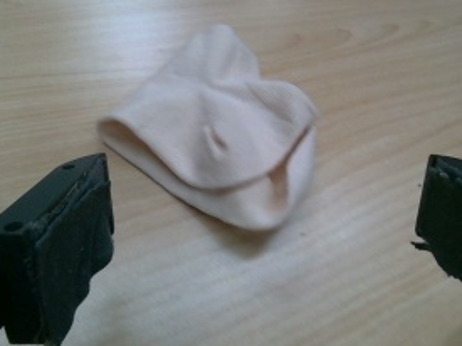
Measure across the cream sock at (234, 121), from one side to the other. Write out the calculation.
Physical size ≈ 7.1 cm
Edge pixels: (172, 193), (271, 80)
Size in pixels = √((271 − 172)² + (193 − 80)²) = 150 px
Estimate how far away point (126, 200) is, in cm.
15.0
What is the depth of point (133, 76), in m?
0.194
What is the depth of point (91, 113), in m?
0.174
